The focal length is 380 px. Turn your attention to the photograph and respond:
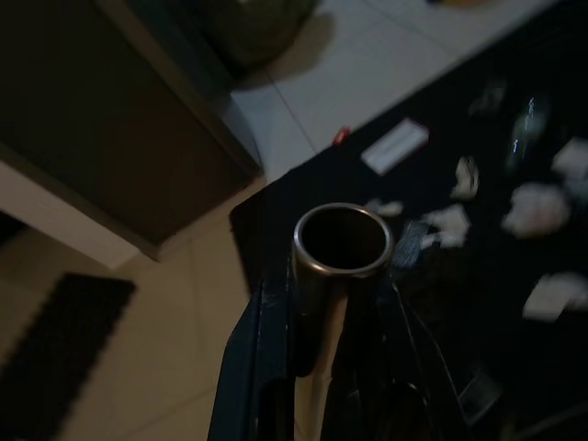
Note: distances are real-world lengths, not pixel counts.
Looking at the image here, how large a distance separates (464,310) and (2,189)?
0.997 meters

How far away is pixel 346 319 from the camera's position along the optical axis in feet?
0.242

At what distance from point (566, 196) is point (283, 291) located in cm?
73.9

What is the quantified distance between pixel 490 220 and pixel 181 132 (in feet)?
2.354

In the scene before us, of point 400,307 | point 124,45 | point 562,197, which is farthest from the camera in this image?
point 124,45

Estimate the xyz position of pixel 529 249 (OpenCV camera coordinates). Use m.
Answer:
(0.394, 0.051, 0.624)

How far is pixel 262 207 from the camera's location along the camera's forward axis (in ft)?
3.264

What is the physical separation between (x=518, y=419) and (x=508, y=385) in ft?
0.142

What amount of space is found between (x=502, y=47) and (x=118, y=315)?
1.216 meters

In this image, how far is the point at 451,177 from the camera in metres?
0.774

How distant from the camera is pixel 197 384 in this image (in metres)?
0.792

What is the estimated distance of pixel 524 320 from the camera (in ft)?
1.875

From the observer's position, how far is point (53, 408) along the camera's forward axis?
2.994ft

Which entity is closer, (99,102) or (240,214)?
(99,102)

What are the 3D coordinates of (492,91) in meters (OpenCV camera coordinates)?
(0.441, -0.288, 0.830)

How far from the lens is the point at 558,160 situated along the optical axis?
686mm

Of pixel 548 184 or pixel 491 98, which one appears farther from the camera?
pixel 491 98

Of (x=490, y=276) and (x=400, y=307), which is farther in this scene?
(x=490, y=276)

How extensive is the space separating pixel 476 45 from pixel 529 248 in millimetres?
619

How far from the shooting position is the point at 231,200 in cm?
107.8

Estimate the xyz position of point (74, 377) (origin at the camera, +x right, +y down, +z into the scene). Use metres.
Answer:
(-0.565, 0.402, 0.944)

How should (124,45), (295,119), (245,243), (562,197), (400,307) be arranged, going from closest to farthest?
(400,307)
(562,197)
(124,45)
(245,243)
(295,119)

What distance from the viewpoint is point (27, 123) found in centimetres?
81.5
